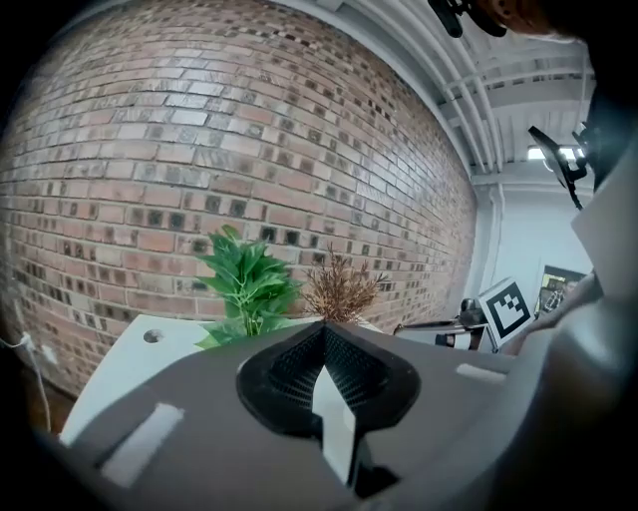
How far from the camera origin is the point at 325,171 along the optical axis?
48.6 cm

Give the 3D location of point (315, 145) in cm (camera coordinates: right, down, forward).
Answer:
(-1.7, -36.8, 45.2)

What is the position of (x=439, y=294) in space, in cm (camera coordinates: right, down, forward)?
(119.2, 42.9, 125.3)

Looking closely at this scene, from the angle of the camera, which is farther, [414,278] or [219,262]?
[414,278]

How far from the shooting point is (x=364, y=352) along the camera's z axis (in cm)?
6.8

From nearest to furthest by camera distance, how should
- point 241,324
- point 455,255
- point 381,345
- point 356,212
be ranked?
point 381,345 < point 241,324 < point 356,212 < point 455,255

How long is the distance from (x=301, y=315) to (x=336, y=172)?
538mm

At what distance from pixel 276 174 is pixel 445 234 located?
1410 millimetres

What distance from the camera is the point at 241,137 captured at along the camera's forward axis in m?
0.342

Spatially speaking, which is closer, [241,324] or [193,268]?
[241,324]

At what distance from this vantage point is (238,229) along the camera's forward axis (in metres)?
0.389

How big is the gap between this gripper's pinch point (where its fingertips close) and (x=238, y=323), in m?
0.217

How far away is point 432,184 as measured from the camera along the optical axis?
882 millimetres

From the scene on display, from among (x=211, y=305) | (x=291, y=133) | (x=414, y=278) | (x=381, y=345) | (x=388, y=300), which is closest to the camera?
(x=381, y=345)

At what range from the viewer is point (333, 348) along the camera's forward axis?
92 millimetres

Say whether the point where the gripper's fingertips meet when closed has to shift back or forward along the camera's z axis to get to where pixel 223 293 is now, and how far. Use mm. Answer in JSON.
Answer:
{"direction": "forward", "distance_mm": 116}

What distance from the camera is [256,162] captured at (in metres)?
0.378

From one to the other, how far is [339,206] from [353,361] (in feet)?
1.702

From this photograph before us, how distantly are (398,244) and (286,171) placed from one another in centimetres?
64.4

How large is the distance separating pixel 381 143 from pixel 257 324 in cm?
84.4

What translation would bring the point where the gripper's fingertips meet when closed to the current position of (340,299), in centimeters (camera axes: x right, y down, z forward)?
(3.8, 5.7, 22.6)

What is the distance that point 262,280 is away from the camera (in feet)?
0.813

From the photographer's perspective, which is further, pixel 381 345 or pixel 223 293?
pixel 223 293

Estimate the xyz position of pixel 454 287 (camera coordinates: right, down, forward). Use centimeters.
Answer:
(174.8, 46.7, 156.0)

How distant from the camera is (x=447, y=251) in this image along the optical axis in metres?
1.186

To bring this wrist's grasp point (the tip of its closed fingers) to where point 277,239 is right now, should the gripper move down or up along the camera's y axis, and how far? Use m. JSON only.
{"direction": "up", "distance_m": 0.094}

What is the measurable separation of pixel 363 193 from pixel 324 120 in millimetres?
321
